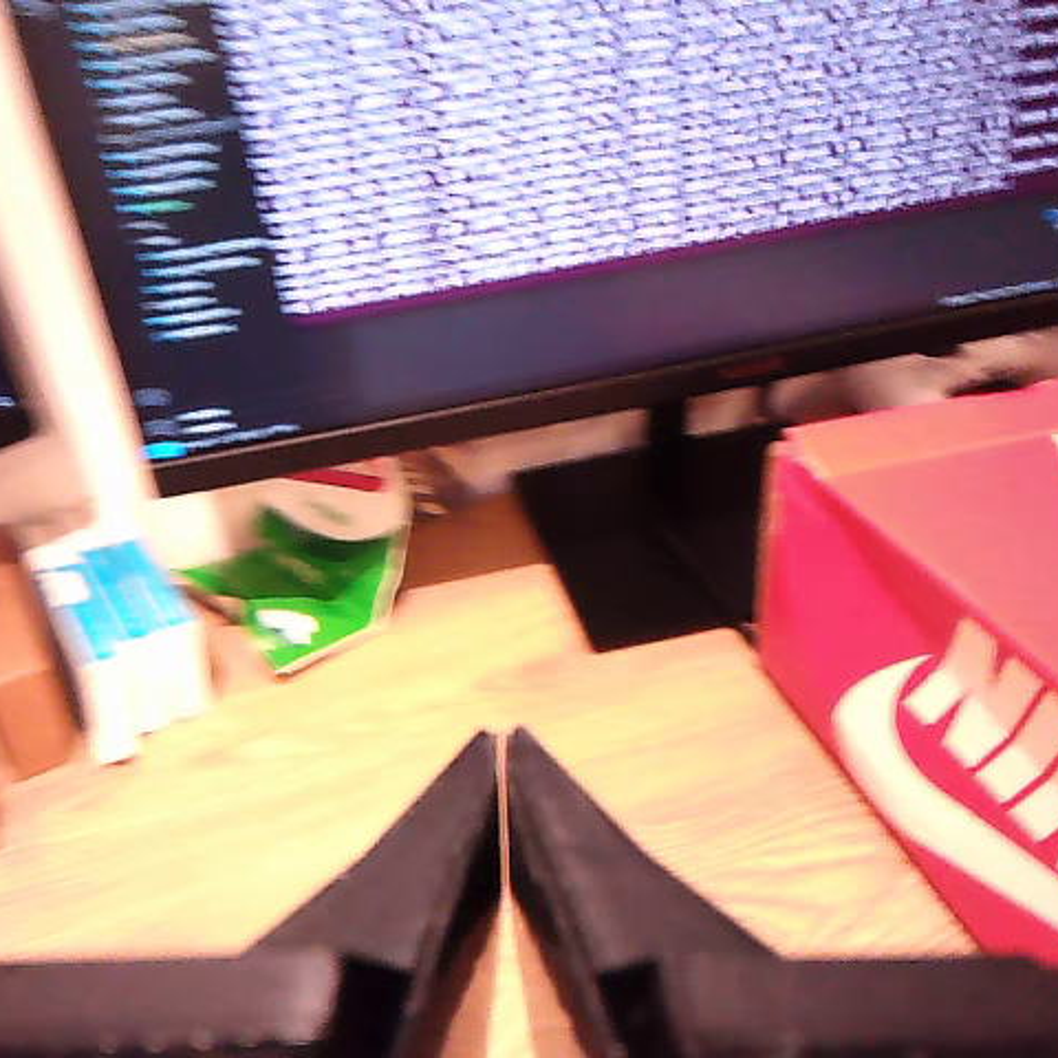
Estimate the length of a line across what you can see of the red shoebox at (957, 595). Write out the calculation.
Physical size ≈ 20.0 cm
Edges: (957, 400), (957, 913)
Size in the image = 913 - 400 = 513 px
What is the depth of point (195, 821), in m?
0.430
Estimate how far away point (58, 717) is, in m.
0.459
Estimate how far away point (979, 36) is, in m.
0.410
